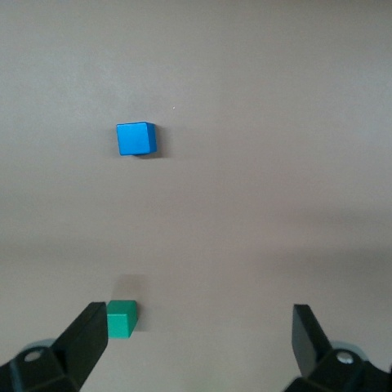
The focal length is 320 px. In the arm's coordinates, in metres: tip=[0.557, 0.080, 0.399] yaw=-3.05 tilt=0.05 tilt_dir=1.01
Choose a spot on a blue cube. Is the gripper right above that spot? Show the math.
Blue cube: at (135, 138)
Where the gripper would land: (222, 195)
Offset right in the image ≈ -0.132 m
Offset up in the image ≈ 0.101 m
Image right, in the arm's axes = (cos(yaw), sin(yaw)) = (cos(-3.05), sin(-3.05)) = (-0.996, -0.091)
Image up, in the arm's axes = (-sin(yaw), cos(yaw)) = (0.091, -0.996)
Move = offset right * image right + offset up * image up = -0.132 * (-0.996, -0.091) + 0.101 * (0.091, -0.996) = (0.141, -0.089) m
New position = tip + move = (0.557, 0.080) + (0.141, -0.089) = (0.698, -0.009) m
Distance to move = sqrt(0.141^2 + (-0.089)^2) = 0.167 m
Lined up (within 0.02 m)? 0.167 >= 0.02, so no
